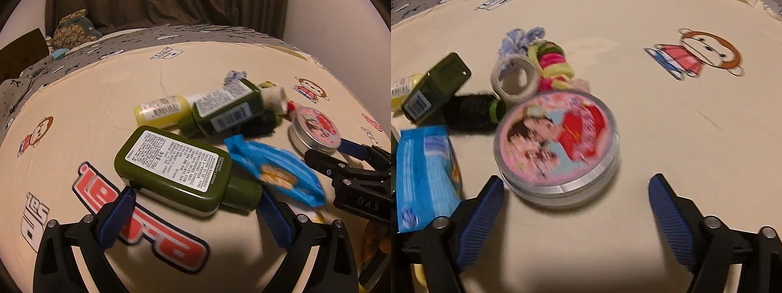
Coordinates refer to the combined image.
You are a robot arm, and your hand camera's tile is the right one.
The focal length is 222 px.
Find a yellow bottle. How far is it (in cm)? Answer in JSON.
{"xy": [399, 90], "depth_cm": 16.5}
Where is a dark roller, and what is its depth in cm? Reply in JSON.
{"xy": [475, 112], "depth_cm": 14.3}
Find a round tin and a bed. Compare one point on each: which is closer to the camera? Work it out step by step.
Round tin: pixel (557, 144), depth ≈ 10.8 cm
Bed: pixel (647, 119), depth ≈ 14.8 cm
Comparison: 10.8 < 14.8
Answer: round tin
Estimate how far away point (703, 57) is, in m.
0.194
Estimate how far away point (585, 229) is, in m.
0.105
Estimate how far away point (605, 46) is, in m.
0.213
